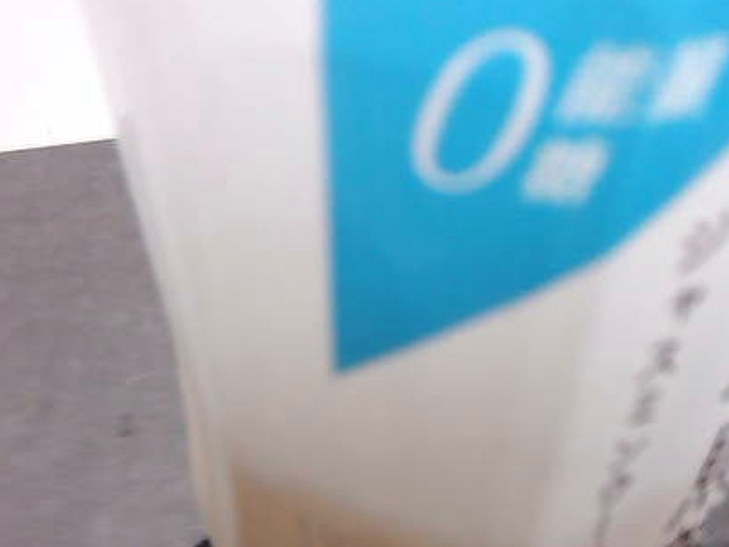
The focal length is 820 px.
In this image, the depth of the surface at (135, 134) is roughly 5.9 cm.
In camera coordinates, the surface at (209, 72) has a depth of 5.0 cm.
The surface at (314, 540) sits 6.8 cm from the camera.
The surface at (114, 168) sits 62.6 cm from the camera.
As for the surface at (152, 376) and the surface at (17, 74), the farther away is the surface at (17, 74).
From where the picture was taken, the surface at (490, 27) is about 4.3 cm away.
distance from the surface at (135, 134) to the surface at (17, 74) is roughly 59.0 cm
